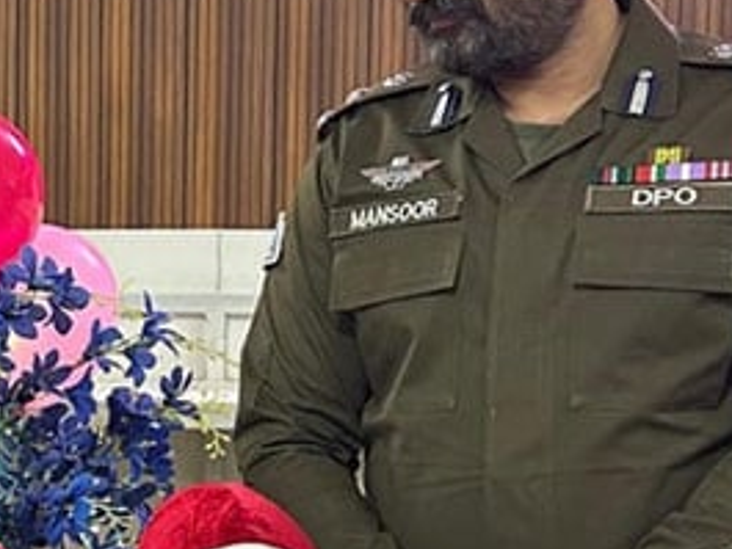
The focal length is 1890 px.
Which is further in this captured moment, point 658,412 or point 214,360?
point 214,360

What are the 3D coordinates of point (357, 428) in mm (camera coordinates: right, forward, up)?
(-9, 2019, -165)

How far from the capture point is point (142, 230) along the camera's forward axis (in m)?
5.54

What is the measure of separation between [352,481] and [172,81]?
3.68 m

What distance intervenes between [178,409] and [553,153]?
121 cm

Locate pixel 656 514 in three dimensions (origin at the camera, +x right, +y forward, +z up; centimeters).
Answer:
(27, 182, -23)

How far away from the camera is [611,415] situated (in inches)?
71.9

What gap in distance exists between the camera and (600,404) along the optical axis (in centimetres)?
183

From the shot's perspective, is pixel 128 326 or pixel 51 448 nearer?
pixel 51 448

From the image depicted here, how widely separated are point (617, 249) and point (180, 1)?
12.6 ft

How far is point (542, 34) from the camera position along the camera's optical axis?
190cm

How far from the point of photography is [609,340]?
184 cm

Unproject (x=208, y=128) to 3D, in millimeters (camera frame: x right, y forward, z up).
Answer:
(-462, 5539, 430)

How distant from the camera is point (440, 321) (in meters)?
1.90

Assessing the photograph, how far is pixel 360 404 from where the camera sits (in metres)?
2.03

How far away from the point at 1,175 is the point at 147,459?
574 mm

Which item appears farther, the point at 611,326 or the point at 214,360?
the point at 214,360

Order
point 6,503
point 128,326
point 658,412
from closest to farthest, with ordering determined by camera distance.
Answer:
1. point 658,412
2. point 6,503
3. point 128,326

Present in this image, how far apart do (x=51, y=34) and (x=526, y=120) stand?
12.5 ft

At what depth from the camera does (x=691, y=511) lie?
177 centimetres

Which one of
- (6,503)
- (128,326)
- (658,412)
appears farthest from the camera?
(128,326)

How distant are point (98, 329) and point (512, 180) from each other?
122 centimetres

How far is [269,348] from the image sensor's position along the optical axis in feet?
6.68
